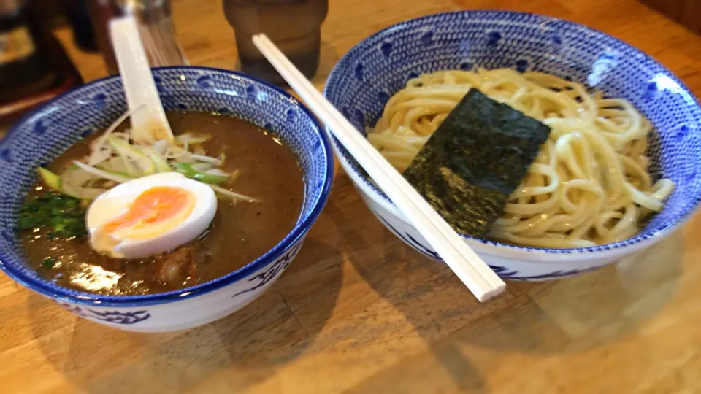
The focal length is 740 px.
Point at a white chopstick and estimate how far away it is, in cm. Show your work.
Pixel: (391, 181)
Opposite edges: (255, 36), (493, 295)
Span in the image = sqrt((493 - 255)^2 + (295 - 36)^2) = 352 px
Actual span: about 15.4 cm
Distance from the camera = focal length * actual span / span in the image = 740 * 15.4 / 352 = 32.4 cm
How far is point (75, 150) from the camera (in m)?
0.390
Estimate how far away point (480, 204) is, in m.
0.358
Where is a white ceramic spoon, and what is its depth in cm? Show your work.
Pixel: (139, 83)
Opposite edges: (120, 17), (155, 140)
Span in the image = sqrt((155 - 120)^2 + (140 - 17)^2) = 128 px
Actual span: about 6.9 cm
Distance from the camera = focal length * actual span / span in the image = 740 * 6.9 / 128 = 39.9 cm
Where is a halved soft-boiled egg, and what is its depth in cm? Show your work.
Pixel: (150, 216)
Opposite edges: (89, 230), (216, 198)
Span in the image = sqrt((216 - 89)^2 + (230 - 198)^2) = 131 px
Actual span: about 6.2 cm
Distance from the camera = focal length * actual span / span in the image = 740 * 6.2 / 131 = 35.0 cm
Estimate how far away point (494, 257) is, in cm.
31.1
